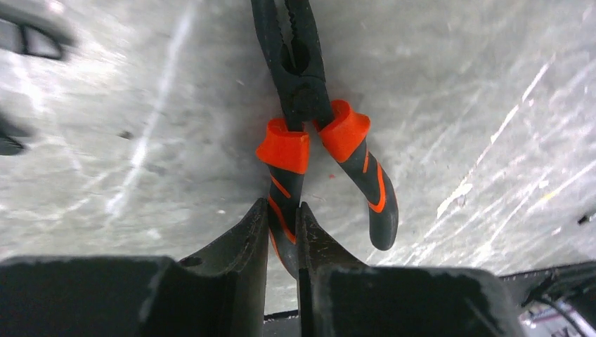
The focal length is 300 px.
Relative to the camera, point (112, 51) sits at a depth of 0.093 meters.
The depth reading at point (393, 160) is 0.161 meters.
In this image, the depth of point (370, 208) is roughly 0.158 meters.
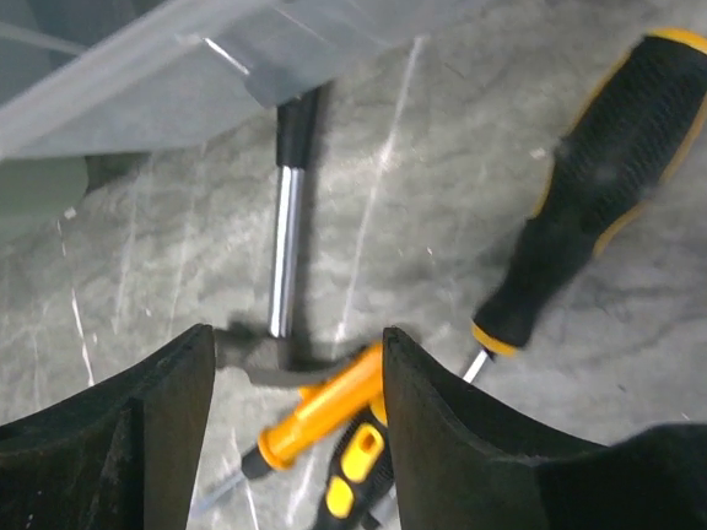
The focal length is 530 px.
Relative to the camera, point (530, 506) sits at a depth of 0.049 meters.
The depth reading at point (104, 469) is 0.069 meters.
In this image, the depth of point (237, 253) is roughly 0.218 meters.
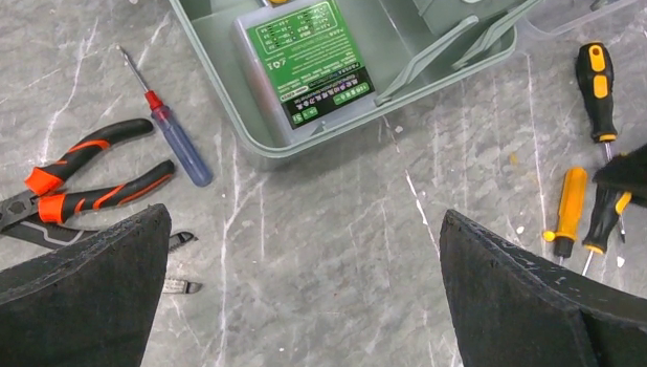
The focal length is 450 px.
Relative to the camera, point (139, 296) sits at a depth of 0.125 meters.
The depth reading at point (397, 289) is 0.375 meters.
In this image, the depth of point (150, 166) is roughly 0.354 meters.
